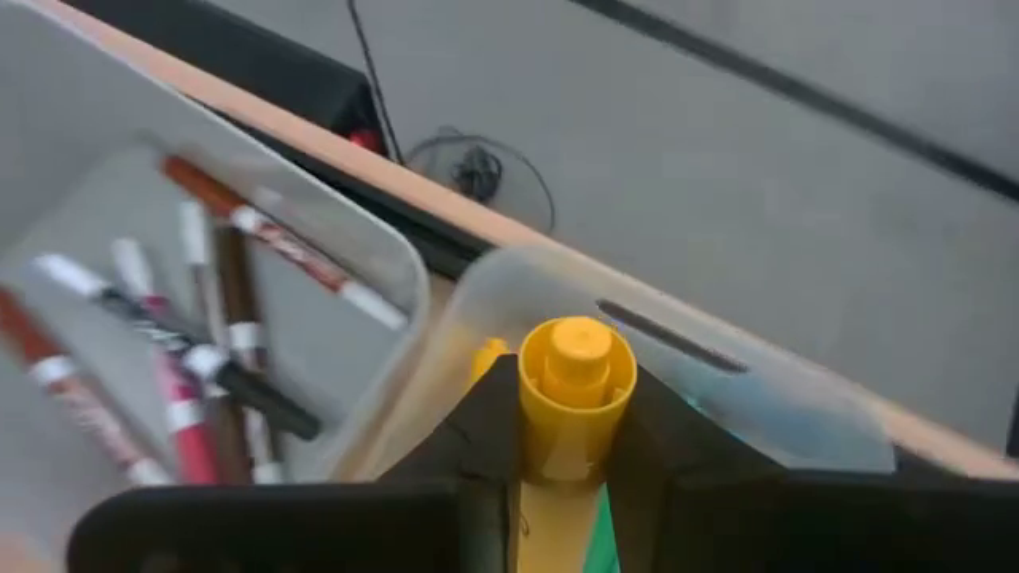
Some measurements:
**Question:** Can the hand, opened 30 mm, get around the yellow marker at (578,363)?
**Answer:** Yes.

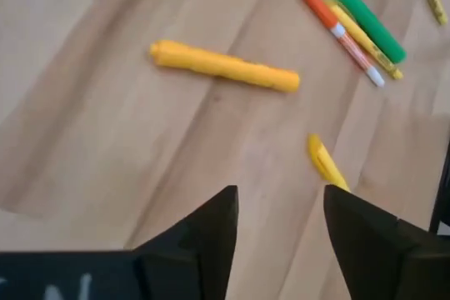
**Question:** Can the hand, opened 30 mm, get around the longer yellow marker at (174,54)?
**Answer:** Yes.

